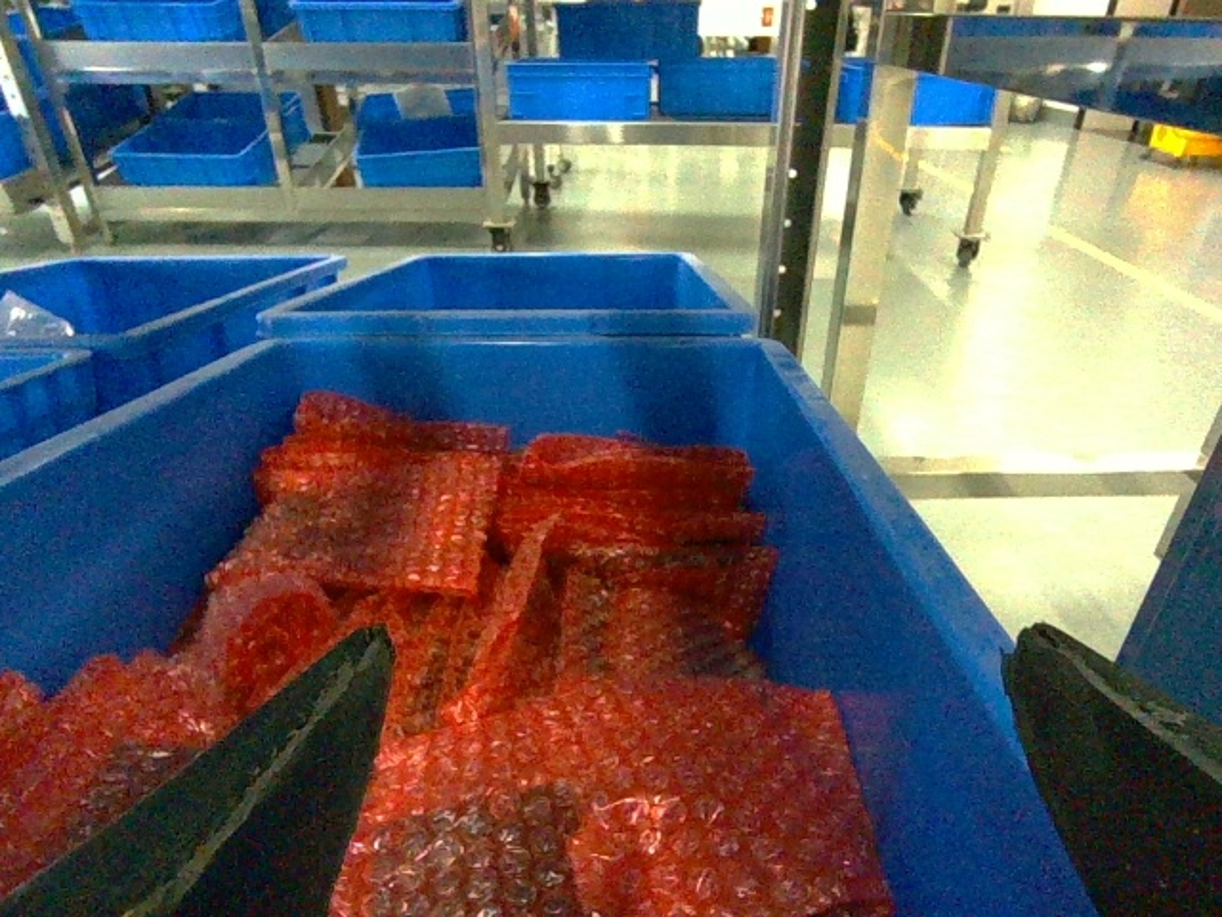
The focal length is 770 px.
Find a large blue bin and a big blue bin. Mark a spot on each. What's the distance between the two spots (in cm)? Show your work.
Large blue bin: pixel (434, 295), depth ≈ 93.4 cm
Big blue bin: pixel (125, 507), depth ≈ 34.9 cm
Gap across the image ≈ 23.6 cm
Depth gap = 93.4 - 34.9 = 58.5 cm
Total distance = sqrt(gap across the image^2 + depth gap^2) = sqrt(23.6^2 + 58.5^2) = 63.1 cm
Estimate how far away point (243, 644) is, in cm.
30.6
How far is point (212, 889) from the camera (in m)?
0.063
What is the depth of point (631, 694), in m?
0.274
